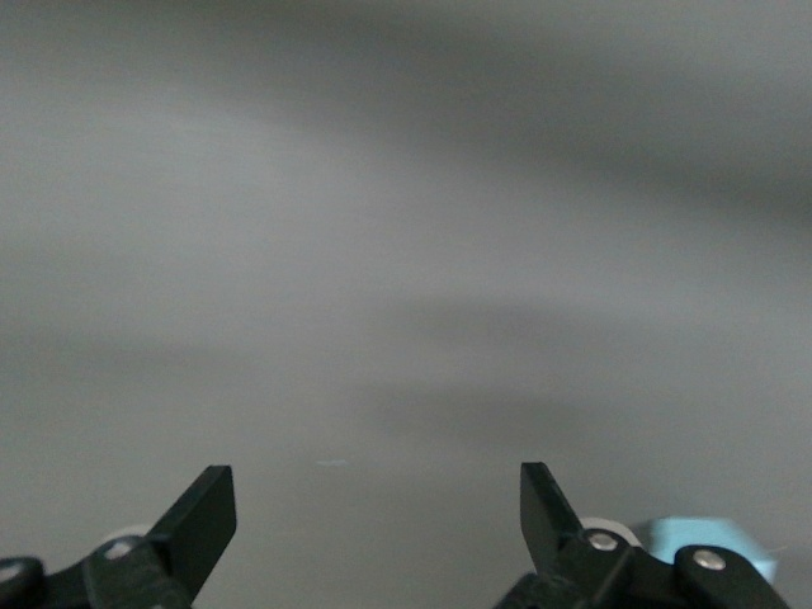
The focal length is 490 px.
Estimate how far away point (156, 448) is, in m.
0.417
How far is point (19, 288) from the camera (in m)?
0.388
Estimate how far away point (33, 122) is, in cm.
36.5
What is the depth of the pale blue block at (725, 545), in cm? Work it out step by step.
Real size ≈ 11.6 cm
Edges: (651, 532), (768, 554)
Apparent size = √((768 − 651)² + (554 − 532)²) = 119 px
Depth = focal length × real size / apparent size = 490 × 11.6 / 119 = 47.8 cm
